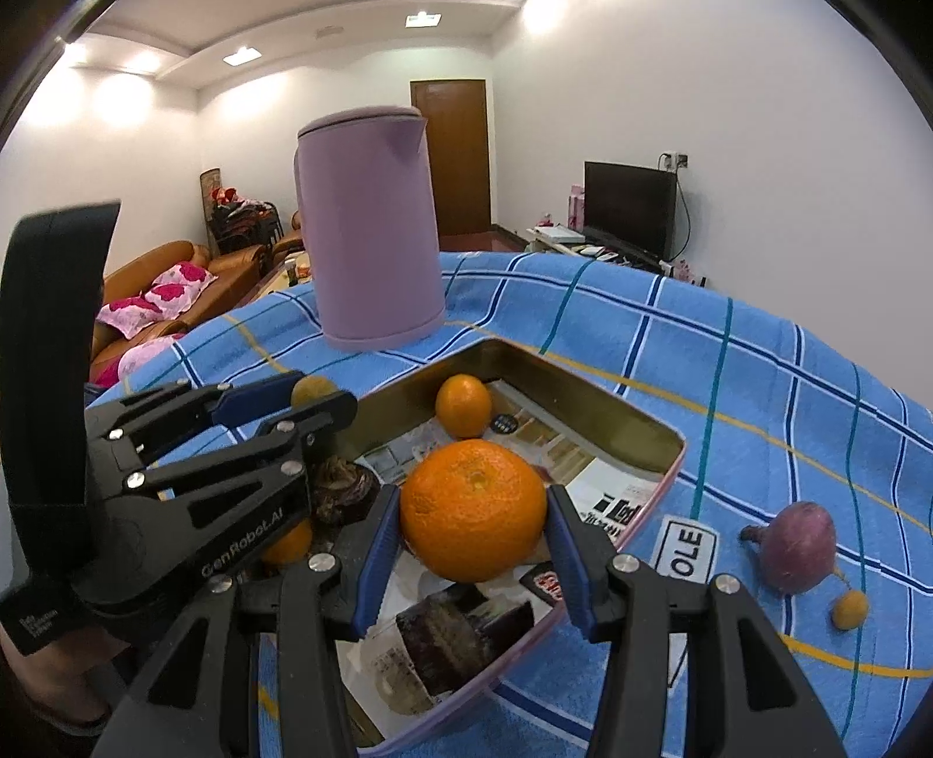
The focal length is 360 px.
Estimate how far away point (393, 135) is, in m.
0.23
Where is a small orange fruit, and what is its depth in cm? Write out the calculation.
Location: (465, 401)
Edge pixels: (435, 406), (492, 406)
Size in the image = 492 − 435 = 57 px
True size ≈ 3.5 cm
Distance = focal length × true size / size in the image = 360 × 3.5 / 57 = 22.1 cm
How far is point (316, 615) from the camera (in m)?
0.06
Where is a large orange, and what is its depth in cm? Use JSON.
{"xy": [474, 506], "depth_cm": 9.7}
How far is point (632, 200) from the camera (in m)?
1.50
